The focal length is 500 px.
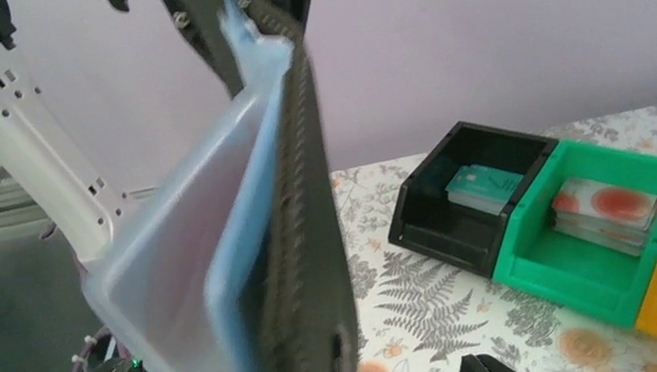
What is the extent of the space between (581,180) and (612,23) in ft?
0.86

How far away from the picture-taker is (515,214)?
486mm

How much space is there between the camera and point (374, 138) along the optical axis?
2.511 ft

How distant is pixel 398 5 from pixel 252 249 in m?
0.63

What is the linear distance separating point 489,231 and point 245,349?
55.0cm

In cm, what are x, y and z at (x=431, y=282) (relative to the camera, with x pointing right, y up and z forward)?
(11.0, -10.4, 54.1)

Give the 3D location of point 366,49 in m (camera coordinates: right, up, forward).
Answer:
(0.050, 0.183, 0.682)

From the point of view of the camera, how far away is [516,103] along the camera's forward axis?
2.460 ft

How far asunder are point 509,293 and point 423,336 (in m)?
0.10

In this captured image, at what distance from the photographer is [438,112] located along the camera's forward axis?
747mm

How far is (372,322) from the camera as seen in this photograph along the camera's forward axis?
513 mm

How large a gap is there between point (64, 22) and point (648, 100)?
0.83m

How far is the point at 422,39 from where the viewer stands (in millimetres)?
680

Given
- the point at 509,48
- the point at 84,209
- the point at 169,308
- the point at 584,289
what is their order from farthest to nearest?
the point at 509,48 → the point at 584,289 → the point at 84,209 → the point at 169,308

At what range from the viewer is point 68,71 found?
66.3cm

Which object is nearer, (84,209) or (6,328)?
(84,209)

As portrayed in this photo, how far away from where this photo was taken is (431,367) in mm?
461

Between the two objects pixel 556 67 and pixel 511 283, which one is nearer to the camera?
pixel 511 283

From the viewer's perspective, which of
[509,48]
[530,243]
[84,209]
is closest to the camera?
[84,209]

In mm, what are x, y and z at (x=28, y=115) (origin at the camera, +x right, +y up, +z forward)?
(-228, 54, 364)

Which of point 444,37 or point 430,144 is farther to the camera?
point 430,144

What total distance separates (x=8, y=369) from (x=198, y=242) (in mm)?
600

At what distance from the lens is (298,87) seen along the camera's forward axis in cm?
9.7
